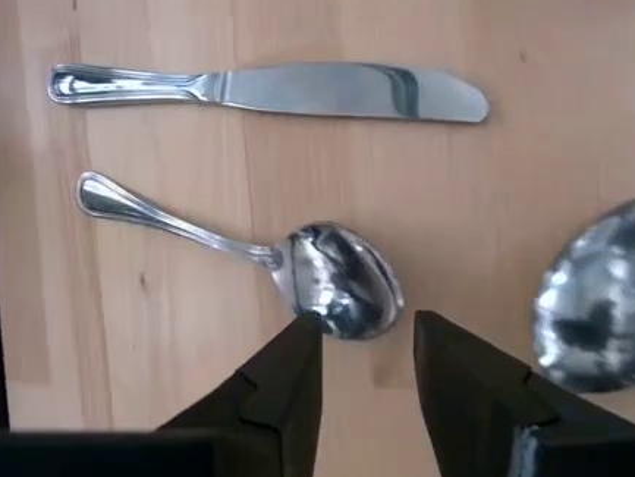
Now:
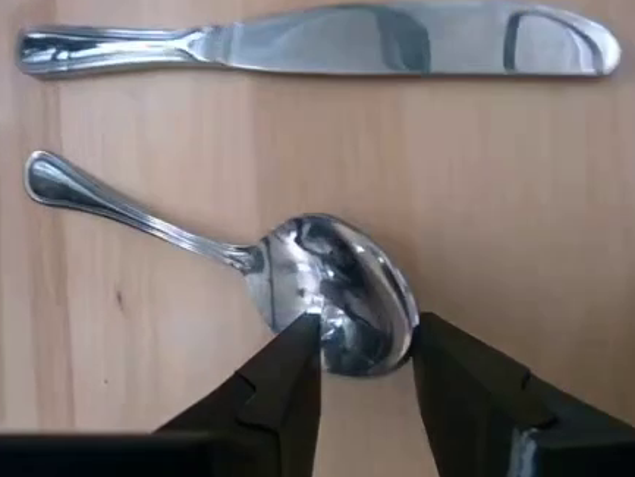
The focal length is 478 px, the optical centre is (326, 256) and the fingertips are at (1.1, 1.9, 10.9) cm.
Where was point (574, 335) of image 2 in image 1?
[492, 299]
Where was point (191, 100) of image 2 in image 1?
[196, 130]
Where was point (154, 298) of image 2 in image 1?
[173, 282]
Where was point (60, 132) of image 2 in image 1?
[89, 152]
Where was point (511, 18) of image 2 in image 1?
[418, 79]
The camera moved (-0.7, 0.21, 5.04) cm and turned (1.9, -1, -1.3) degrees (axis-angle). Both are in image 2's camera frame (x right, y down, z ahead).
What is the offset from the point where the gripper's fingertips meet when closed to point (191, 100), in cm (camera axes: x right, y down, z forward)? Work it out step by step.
Same point in image 1: (196, 130)
Lens distortion: small
Without the rotation = (196, 130) rotated by (-1.9, 1, 1.3) degrees = (209, 145)
Parallax in y = 145 − 100 = 45 px
Pixels from centre = 145 − 256 = -111 px
Depth = (focal length × move down − pixels from centre × move ahead) ÷ parallax = (478 × 0.21 − (-111) × 5.04) ÷ 45 = (100.38 − (-559.44)) ÷ 45 = 659.82 ÷ 45 = 14.7 cm
Right of the camera = (x − centre x) × depth ÷ focal length = (191 − 326) × 14.7 ÷ 478 = -4.2 cm
Down from the camera = (y − centre y) × depth ÷ focal length = (100 − 256) × 14.7 ÷ 478 = -4.8 cm
Offset = (right, down, depth) − fingertips = (-4.2, -4.8, 14.7) − (1.1, 1.9, 10.9) = (-5.3, -6.7, 3.8) cm
Is that point where the fingertips would close? no
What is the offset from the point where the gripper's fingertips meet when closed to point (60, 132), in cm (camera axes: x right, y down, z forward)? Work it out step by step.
Same point in image 1: (89, 152)
Lens distortion: small
Without the rotation = (89, 152) rotated by (-1.9, 1, 1.3) degrees = (103, 164)
Parallax in x = 103 − 60 = 43 px
Pixels from centre = 103 − 326 = -223 px
Depth = (focal length × move right − pixels from centre × move ahead) ÷ parallax = (478 × (-0.7) − (-223) × 5.04) ÷ 43 = (-334.6 − (-1123.92)) ÷ 43 = 789.32 ÷ 43 = 18.4 cm
Right of the camera = (x − centre x) × depth ÷ focal length = (60 − 326) × 18.4 ÷ 478 = -10.2 cm
Down from the camera = (y − centre y) × depth ÷ focal length = (132 − 256) × 18.4 ÷ 478 = -4.8 cm
Offset = (right, down, depth) − fingertips = (-10.2, -4.8, 18.4) − (1.1, 1.9, 10.9) = (-11.3, -6.7, 7.5) cm
Is that point where the fingertips would close? no
